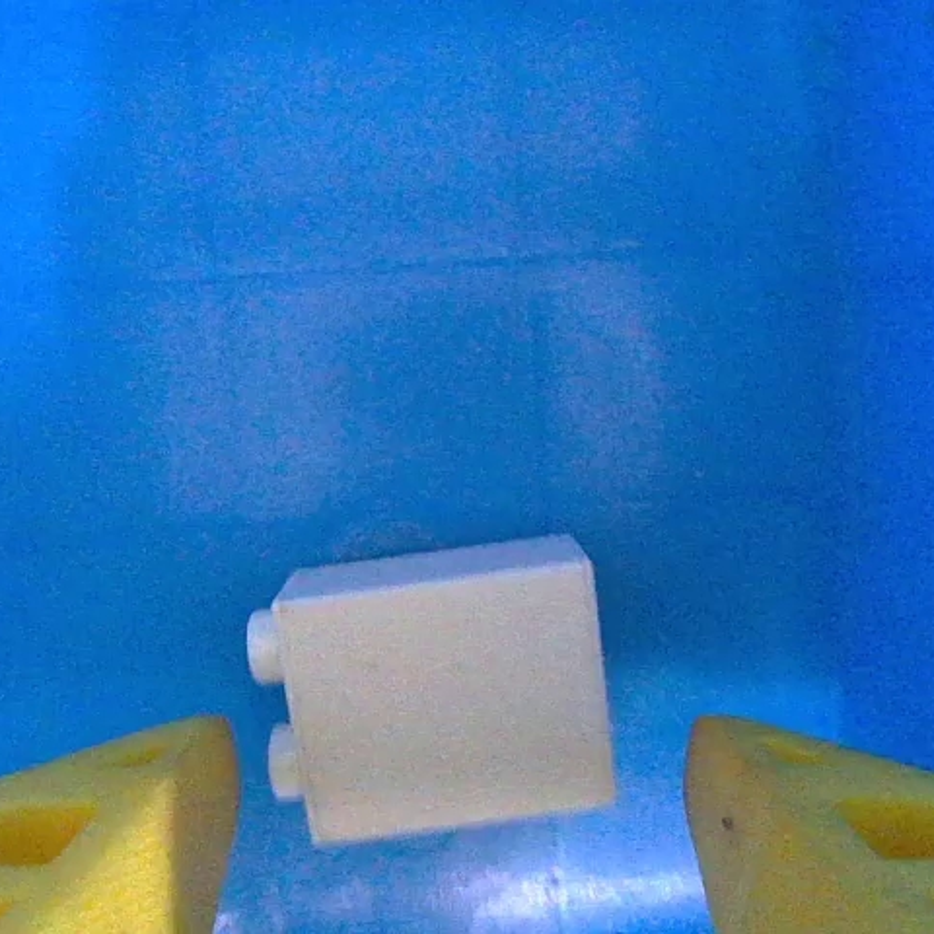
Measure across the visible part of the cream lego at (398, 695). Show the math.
True size ≈ 3.8 cm
Edge pixels: (288, 711), (604, 668)
Size in the image = √((604 − 288)² + (711 − 668)²) = 319 px
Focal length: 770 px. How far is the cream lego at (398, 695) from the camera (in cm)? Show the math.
Distance = focal length × true size ÷ size in the image = 770 × 3.8 ÷ 319 = 9.2 cm
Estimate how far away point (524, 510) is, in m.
0.10
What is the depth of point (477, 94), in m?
0.10
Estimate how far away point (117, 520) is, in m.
0.10
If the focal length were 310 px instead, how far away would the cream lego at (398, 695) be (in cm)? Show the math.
Distance = focal length × true size ÷ size in the image = 310 × 3.8 ÷ 319 = 3.7 cm
